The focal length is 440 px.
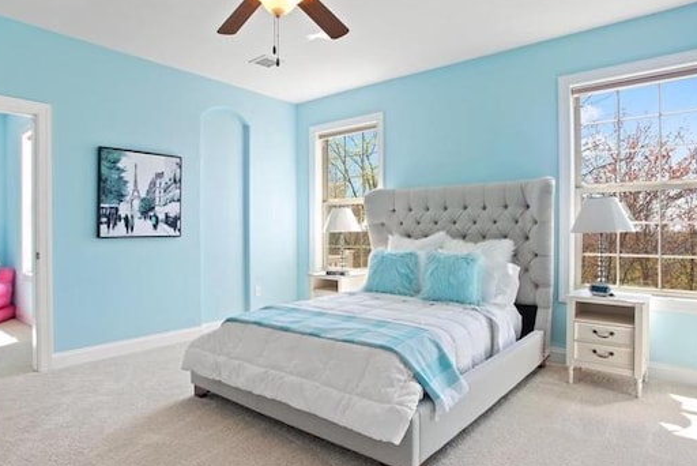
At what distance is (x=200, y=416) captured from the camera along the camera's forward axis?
9.07 feet

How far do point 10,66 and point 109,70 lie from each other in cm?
78

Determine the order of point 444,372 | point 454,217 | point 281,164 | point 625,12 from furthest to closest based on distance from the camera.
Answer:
point 281,164 → point 454,217 → point 625,12 → point 444,372

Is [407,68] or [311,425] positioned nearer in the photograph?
[311,425]

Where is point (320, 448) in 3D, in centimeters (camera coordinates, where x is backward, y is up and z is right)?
(-239, -117, -15)

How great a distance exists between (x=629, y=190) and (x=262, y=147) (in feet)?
12.8

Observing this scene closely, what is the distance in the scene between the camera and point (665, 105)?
363 centimetres

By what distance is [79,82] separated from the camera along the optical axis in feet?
12.5

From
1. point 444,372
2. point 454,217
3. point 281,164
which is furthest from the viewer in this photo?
point 281,164

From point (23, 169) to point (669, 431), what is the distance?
23.2 feet

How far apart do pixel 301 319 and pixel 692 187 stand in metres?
3.14

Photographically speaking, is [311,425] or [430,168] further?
[430,168]

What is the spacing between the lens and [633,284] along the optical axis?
12.2ft

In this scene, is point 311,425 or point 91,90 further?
point 91,90

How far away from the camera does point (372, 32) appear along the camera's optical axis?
3765 mm

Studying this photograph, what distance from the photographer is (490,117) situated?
431 cm

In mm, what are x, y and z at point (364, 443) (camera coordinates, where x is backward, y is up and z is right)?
(-2140, -1022, 74)

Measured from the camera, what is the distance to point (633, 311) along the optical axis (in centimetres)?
340

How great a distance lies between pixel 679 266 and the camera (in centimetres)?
355

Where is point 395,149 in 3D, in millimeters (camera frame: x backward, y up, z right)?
(-4981, 935, 520)

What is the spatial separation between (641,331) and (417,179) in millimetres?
2456

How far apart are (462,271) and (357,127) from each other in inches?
104

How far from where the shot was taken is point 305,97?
567cm
